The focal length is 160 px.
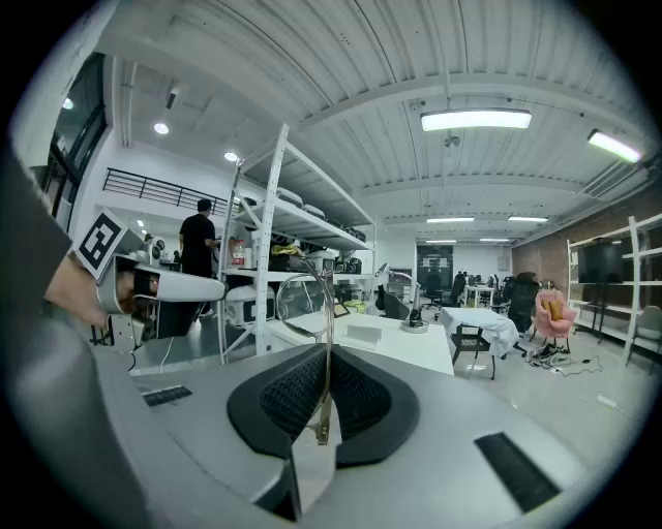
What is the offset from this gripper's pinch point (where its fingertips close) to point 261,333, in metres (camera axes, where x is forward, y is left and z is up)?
(0.634, 0.359, -0.312)

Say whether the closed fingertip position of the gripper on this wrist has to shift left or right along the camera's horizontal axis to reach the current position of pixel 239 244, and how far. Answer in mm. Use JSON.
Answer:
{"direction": "left", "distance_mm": 675}

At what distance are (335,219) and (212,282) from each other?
2.274 meters

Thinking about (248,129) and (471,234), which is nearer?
(248,129)

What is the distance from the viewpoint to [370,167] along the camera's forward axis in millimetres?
2462

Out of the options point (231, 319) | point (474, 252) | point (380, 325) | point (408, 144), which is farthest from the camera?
point (474, 252)

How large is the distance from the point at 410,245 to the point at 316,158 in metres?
4.164

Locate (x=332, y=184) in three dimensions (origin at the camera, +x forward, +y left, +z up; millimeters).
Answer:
(1311, -13, 714)

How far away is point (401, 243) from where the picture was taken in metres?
5.154

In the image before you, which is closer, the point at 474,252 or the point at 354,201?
the point at 354,201

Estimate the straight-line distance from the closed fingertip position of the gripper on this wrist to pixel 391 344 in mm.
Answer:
628

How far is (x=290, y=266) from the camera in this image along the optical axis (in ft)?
3.314

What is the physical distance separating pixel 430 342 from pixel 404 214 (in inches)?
178.08

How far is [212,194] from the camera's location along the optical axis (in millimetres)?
3560

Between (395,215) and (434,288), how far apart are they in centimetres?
261.8

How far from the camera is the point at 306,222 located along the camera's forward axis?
1.215 meters

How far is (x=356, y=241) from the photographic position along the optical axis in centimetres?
174.1

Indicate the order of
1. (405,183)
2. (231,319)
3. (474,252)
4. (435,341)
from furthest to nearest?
(474,252) → (405,183) → (231,319) → (435,341)

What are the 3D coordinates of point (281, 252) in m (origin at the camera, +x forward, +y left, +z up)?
(1.039, 0.337, 0.077)

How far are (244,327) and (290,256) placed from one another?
1.830ft

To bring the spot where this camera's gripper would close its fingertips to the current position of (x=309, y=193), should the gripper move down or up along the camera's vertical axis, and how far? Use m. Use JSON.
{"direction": "up", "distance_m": 0.788}

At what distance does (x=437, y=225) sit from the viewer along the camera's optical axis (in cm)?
449.7

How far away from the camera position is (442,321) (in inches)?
60.29

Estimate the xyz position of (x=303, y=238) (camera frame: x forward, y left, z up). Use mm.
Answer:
(1824, 327, 306)

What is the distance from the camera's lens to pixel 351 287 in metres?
2.079

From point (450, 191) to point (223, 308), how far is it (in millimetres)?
4197

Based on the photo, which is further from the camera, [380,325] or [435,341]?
[380,325]
